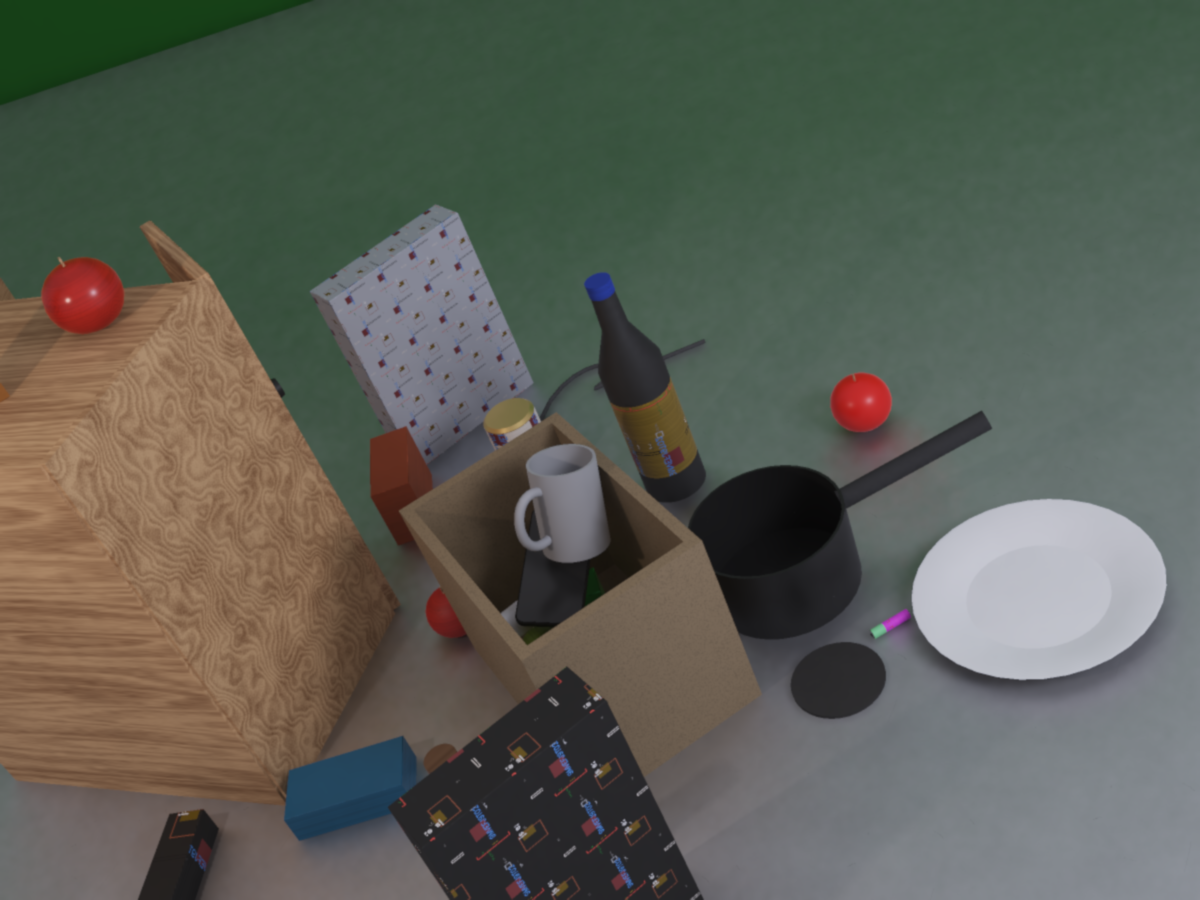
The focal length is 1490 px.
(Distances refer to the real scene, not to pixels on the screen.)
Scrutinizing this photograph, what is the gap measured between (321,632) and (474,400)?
0.471 m

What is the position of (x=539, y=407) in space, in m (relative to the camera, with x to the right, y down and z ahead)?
(-0.082, -0.058, 2.021)

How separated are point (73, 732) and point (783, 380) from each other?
94.1 centimetres

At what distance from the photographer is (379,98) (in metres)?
3.057

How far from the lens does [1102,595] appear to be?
1454mm

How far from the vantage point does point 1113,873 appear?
1233 millimetres

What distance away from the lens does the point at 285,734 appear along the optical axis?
1596 mm

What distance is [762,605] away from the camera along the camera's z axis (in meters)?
1.523

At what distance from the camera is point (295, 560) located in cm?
162.0

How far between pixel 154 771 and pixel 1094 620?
1.012m

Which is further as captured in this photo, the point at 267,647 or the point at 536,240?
the point at 536,240

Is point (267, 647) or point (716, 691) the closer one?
point (716, 691)

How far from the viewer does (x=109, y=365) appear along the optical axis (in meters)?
1.416

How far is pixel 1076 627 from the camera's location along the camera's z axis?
1435 mm

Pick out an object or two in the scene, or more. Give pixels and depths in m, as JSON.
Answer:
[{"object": "coaster", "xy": [838, 680], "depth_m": 1.481}, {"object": "mug", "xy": [565, 504], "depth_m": 1.481}]

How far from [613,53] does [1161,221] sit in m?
1.269

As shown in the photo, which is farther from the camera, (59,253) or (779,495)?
(59,253)

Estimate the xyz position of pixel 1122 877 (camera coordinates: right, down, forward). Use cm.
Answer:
(43.1, 35.3, 122.8)
